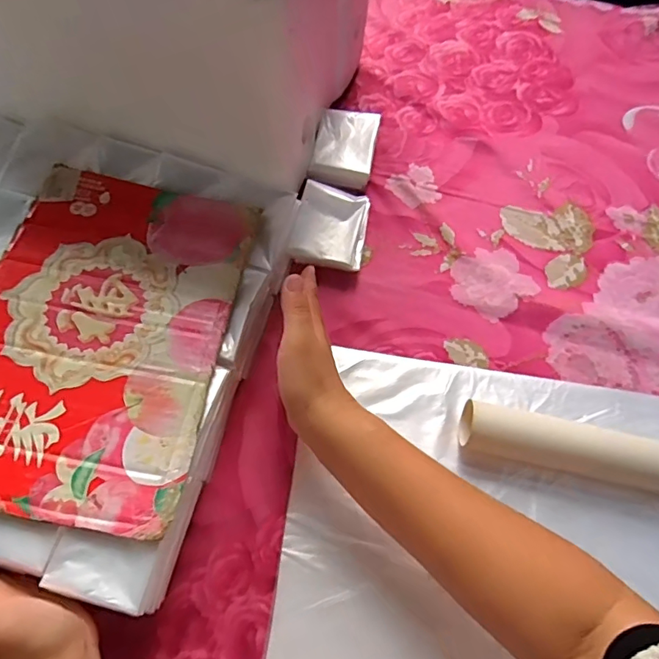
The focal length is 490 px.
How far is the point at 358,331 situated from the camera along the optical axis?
45.4 cm

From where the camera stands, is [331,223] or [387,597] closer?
[387,597]

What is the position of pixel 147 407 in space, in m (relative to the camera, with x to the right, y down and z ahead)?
(-0.130, 0.056, 0.351)

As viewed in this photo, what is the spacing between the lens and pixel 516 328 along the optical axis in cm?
46.2

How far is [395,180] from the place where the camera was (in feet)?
1.75

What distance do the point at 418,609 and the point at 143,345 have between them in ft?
0.93

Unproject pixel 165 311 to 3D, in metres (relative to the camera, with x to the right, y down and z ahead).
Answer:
(-0.130, -0.014, 0.387)

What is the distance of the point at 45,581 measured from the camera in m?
0.30

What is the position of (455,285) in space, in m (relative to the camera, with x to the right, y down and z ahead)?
(0.124, -0.043, 0.480)

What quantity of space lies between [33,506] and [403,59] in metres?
0.62

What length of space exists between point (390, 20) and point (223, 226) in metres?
0.43

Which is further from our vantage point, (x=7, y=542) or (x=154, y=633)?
(x=154, y=633)

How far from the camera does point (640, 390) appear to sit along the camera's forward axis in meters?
0.44

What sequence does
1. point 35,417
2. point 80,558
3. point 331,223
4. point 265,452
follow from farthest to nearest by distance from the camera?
1. point 331,223
2. point 265,452
3. point 35,417
4. point 80,558

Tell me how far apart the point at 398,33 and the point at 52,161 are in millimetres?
454

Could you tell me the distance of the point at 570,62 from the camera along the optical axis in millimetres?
627

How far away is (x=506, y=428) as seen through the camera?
0.39m

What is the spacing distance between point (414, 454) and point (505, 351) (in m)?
0.18

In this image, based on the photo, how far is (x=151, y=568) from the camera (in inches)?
12.26

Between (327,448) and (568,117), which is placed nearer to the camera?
(327,448)

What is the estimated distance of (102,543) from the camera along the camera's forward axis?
1.025 feet

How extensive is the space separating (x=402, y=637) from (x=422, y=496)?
0.12 meters

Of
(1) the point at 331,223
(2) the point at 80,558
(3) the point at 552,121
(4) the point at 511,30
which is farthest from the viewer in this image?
(4) the point at 511,30
